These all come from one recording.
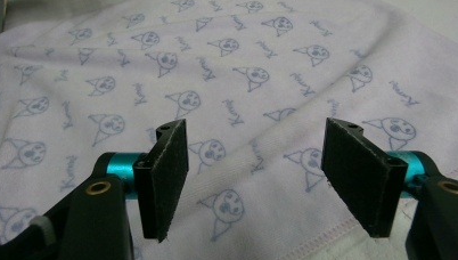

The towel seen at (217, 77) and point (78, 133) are 11.6 cm apart.
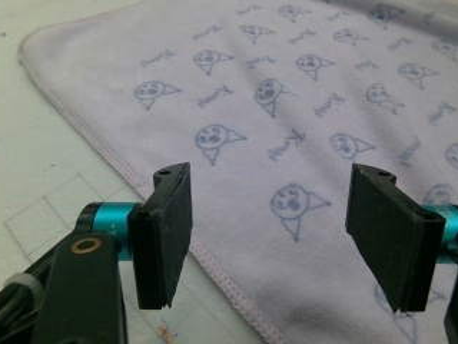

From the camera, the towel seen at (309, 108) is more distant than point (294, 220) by 4.8 cm.
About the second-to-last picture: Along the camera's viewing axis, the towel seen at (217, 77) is 20.7 cm out.
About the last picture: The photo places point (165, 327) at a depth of 12.3 cm.
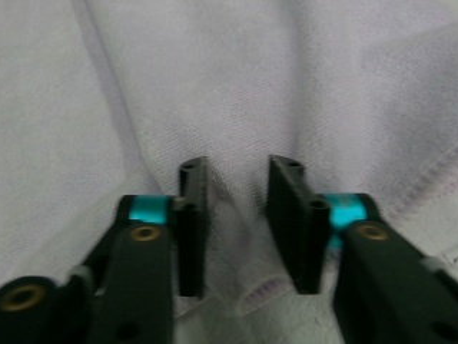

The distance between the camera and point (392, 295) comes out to 5.4 cm.
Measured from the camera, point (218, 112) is 12.1 cm away.
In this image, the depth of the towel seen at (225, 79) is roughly 13.3 cm.
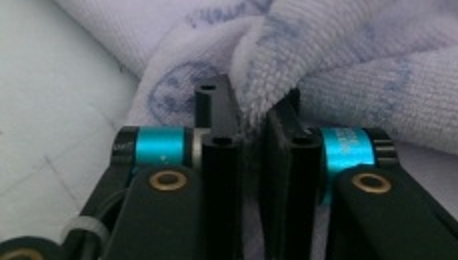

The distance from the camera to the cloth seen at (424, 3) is 12.7 cm.
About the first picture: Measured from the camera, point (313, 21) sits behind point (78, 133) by 5.6 cm.
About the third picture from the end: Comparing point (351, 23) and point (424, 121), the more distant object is point (351, 23).
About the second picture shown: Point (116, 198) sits 16.0 cm from the camera.
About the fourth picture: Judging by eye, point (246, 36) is 10.7 cm from the camera.
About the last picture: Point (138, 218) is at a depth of 6.3 cm.
